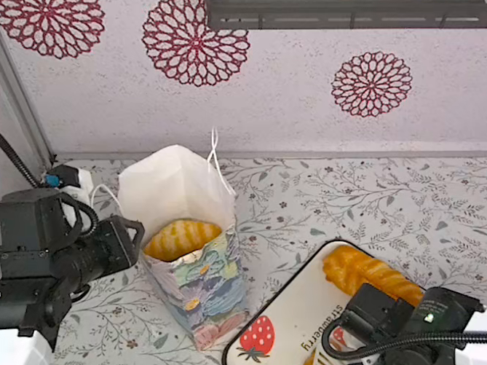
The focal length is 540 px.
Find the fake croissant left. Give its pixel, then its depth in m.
(176, 236), 0.934 m
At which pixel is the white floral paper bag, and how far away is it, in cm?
(188, 223), 94.5 cm
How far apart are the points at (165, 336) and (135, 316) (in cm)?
7.2
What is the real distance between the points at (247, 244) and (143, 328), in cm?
25.8
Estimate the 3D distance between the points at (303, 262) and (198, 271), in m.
0.313
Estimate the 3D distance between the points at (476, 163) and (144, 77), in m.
0.756
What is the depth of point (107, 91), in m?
1.148
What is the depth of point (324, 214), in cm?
113.9
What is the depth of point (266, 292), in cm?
102.0
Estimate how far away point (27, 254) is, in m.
0.550
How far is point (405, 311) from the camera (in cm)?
62.2
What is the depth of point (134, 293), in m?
1.020
